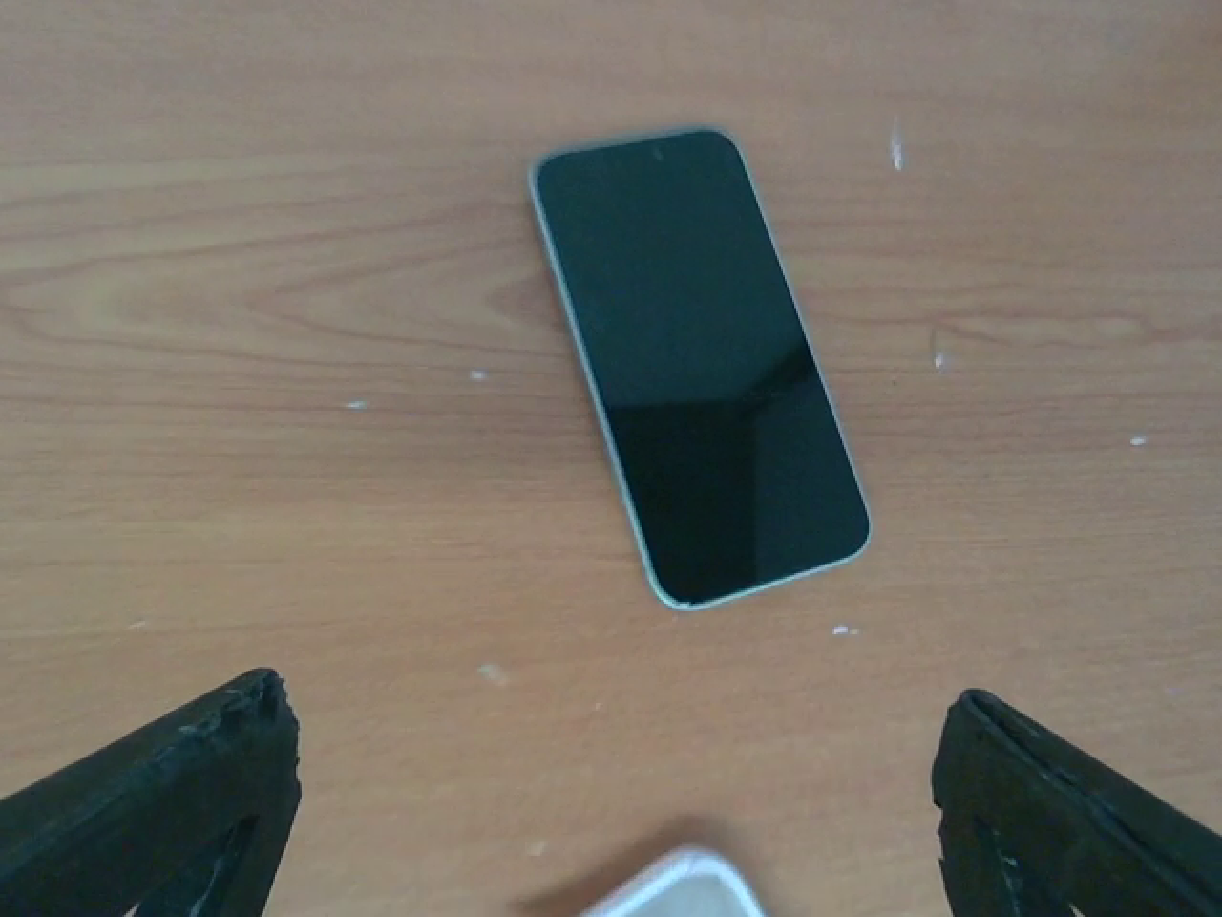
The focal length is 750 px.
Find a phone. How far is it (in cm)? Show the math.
Pixel: (732, 463)
Edge pixels: (630, 140), (770, 582)
Size in the image = √((770 - 630)² + (582 - 140)²) = 464 px
Physical size ≈ 14.8 cm
Distance from the camera = focal length × physical size / size in the image = 750 × 14.8 / 464 = 23.9 cm
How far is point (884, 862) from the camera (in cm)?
21.2
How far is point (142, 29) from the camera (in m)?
0.232
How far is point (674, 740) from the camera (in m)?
0.209
